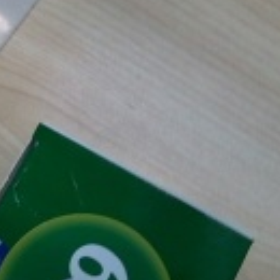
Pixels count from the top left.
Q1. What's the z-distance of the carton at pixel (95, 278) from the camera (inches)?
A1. About 5.5 inches.

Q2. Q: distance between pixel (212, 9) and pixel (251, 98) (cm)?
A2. About 4.8 centimeters.

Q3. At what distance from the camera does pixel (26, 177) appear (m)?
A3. About 0.141 meters.

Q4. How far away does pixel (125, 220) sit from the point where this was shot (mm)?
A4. About 143 millimeters.

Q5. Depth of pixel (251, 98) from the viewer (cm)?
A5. About 23.3 centimeters.

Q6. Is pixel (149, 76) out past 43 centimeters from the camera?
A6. No.

